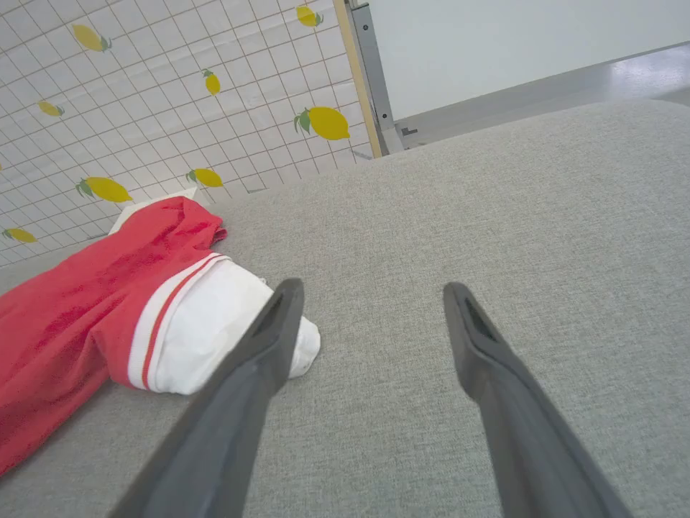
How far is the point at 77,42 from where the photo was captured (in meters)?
0.68

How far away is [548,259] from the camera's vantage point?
22.0cm

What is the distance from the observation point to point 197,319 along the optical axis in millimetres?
219

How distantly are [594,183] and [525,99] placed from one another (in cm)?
90.1

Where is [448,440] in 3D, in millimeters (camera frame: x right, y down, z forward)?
(49, 86, 166)

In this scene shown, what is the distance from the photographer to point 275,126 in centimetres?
82.5

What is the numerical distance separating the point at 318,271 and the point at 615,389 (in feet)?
0.62

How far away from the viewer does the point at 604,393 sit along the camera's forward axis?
16.1cm

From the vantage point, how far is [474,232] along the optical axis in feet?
0.82

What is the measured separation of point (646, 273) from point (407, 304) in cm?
14.2

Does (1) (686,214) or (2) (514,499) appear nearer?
(2) (514,499)

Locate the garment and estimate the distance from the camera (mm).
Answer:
[44,337], 241 mm

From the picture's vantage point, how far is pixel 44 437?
8.62 inches

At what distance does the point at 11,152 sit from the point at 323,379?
3.435 feet

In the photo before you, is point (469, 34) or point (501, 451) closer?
point (501, 451)

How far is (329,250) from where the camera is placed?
0.28 meters

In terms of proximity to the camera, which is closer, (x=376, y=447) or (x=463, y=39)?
(x=376, y=447)

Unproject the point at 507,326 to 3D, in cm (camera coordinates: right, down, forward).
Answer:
(9.2, 3.8, 19.6)
